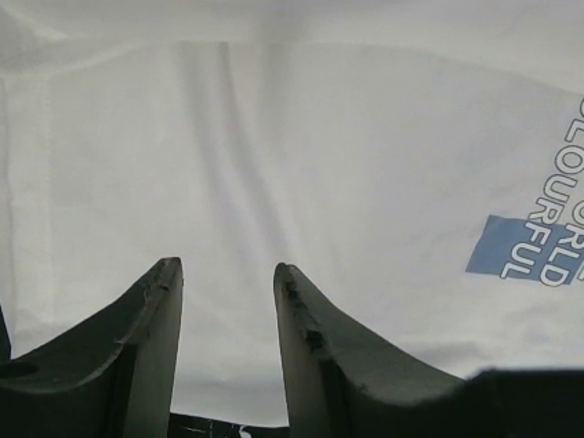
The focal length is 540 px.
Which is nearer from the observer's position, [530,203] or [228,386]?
[530,203]

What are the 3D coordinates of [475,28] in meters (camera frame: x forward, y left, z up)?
(0.200, -0.066, 0.069)

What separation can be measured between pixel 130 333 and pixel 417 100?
6.38 inches

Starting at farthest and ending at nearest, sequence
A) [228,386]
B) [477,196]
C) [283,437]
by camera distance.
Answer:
[283,437]
[228,386]
[477,196]

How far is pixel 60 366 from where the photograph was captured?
72mm

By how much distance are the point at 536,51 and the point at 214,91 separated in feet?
0.398

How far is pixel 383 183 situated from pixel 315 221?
1.36 inches

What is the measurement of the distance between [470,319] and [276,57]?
16.3cm

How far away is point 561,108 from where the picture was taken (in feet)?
0.718

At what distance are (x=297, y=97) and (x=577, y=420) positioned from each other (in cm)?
19.1

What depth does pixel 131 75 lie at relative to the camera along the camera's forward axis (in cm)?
20.9

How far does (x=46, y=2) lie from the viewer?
187 mm

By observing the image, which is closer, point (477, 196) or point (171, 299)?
point (171, 299)

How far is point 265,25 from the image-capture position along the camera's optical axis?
0.651 ft

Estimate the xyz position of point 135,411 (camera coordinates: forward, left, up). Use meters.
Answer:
(0.091, 0.027, -0.033)

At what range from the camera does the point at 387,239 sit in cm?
25.2

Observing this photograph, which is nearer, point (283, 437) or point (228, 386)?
point (228, 386)

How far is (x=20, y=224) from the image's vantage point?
9.62 inches

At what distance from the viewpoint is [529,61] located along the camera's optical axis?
20.7 centimetres

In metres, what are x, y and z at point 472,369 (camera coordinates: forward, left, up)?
(0.296, -0.094, -0.079)

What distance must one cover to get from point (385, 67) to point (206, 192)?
91 millimetres

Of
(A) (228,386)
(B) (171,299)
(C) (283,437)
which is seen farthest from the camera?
(C) (283,437)

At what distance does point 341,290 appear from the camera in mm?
268
